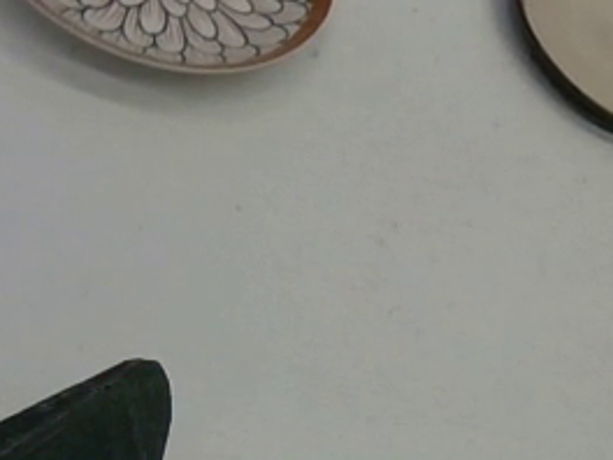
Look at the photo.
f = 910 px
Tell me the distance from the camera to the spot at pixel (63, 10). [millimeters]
512 mm
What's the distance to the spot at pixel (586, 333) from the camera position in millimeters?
542 mm
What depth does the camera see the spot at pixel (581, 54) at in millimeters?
668 mm
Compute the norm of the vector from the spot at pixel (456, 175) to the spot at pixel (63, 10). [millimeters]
241 mm
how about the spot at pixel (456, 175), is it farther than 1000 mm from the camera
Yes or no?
no
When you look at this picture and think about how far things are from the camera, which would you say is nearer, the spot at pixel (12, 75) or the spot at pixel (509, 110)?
the spot at pixel (12, 75)
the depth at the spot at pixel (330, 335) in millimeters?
485 mm
